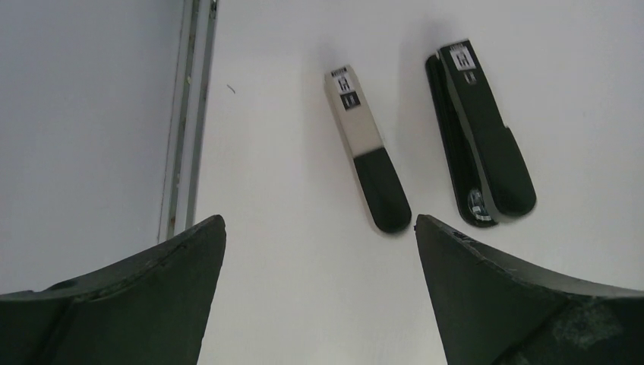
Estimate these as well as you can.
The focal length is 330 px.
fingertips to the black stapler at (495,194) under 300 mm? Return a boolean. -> true
